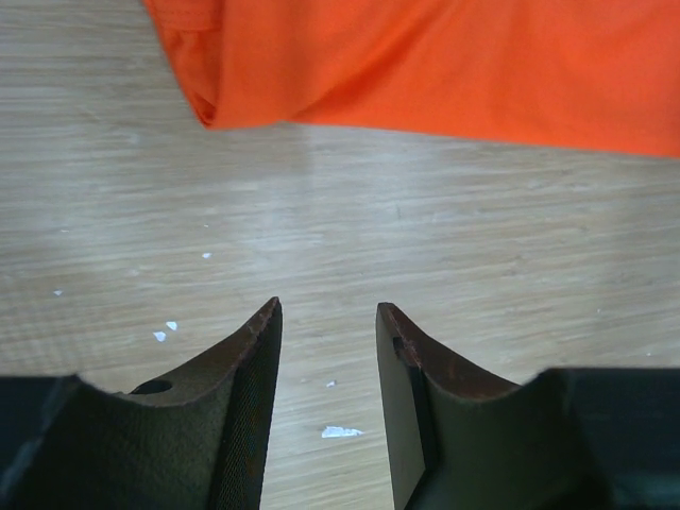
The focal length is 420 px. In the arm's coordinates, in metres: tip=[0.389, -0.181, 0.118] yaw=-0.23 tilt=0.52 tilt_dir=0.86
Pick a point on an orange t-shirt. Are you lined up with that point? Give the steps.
Orange t-shirt: pixel (570, 73)
Spot straight below the gripper: (286, 217)
Offset right in the image ≈ 0.166 m
Offset up in the image ≈ 0.078 m
Image right, in the arm's axes = (cos(yaw), sin(yaw)) = (cos(-0.23), sin(-0.23)) = (0.974, -0.228)
Image up, in the arm's axes = (-sin(yaw), cos(yaw)) = (0.228, 0.974)
Move = offset right × image right + offset up × image up = 0.166 × (0.974, -0.228) + 0.078 × (0.228, 0.974) = (0.179, 0.038) m
New position = tip + move = (0.389, -0.181) + (0.179, 0.038) = (0.568, -0.143) m
Length of the move = √(0.179² + 0.038²) = 0.183 m
Lined up (within 0.02 m)? 0.183 ≥ 0.02, so no
